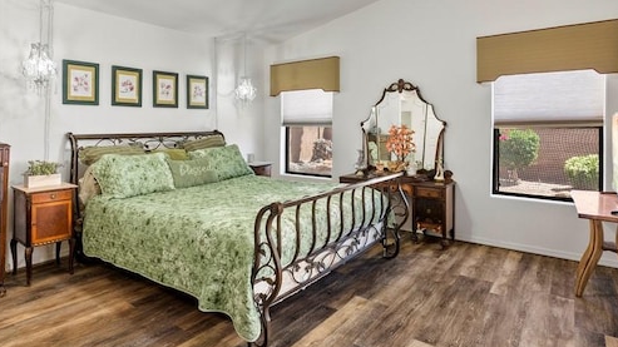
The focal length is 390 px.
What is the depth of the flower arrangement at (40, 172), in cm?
349.6
